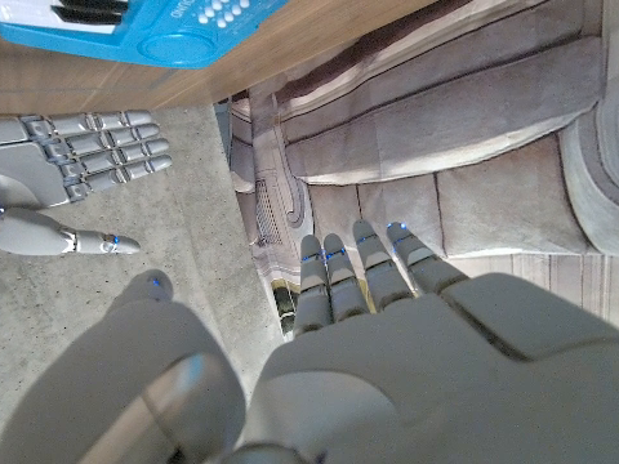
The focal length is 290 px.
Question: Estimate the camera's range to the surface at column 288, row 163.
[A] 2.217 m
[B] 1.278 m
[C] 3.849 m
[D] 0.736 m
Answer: [D]

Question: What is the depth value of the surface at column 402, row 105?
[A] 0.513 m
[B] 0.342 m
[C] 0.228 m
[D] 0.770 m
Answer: [A]

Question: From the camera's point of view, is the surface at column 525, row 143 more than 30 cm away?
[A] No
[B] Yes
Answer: [B]

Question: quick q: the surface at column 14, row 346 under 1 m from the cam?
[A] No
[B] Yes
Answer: [B]

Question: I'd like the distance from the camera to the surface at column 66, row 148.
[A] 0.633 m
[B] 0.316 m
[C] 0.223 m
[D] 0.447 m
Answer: [B]

